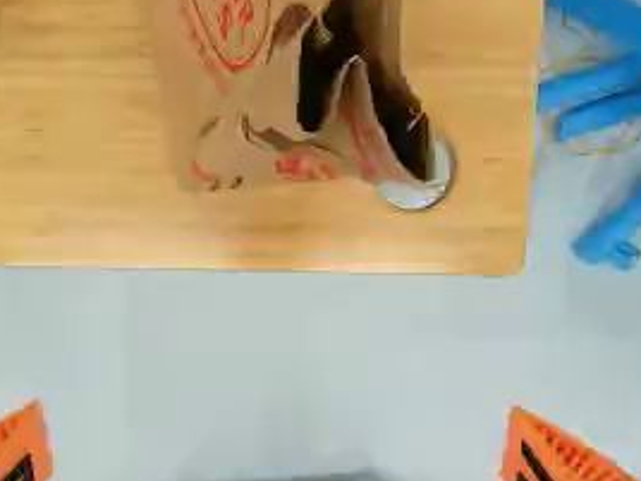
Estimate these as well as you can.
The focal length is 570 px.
- Depth estimate for pixel (582, 144), please.
A: 13.52 metres
B: 2.86 metres
C: 1.32 metres
D: 6.22 metres
- C
- Depth estimate for pixel (273, 470), please.
A: 2.15 metres
B: 1.29 metres
C: 0.77 metres
D: 0.46 metres
- B
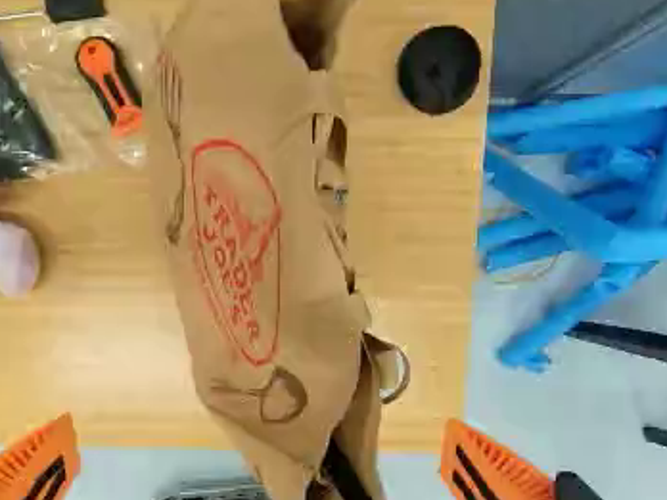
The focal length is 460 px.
- Depth estimate for the bag near (252, 217), please.
A: 1.37 metres
B: 0.34 metres
C: 0.69 metres
- B
- Depth estimate for pixel (510, 242), please.
A: 3.90 metres
B: 2.28 metres
C: 0.78 metres
D: 1.33 metres
- D
